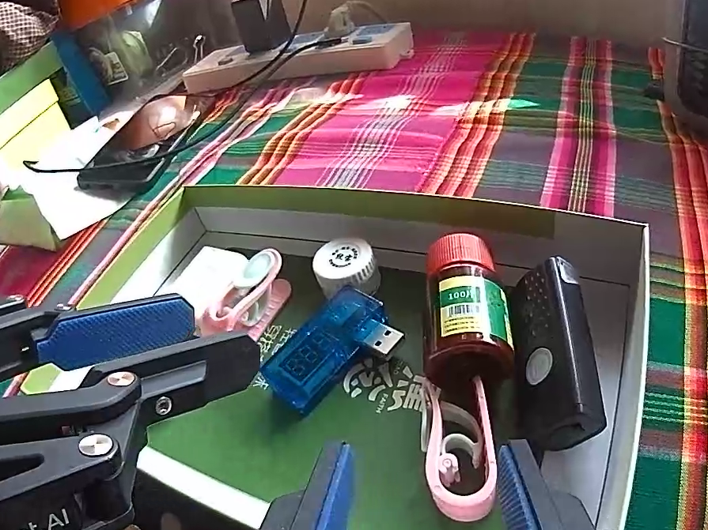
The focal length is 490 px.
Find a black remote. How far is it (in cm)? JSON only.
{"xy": [558, 377], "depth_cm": 14.9}
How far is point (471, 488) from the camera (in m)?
0.149
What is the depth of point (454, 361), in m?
0.160
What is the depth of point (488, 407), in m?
0.164
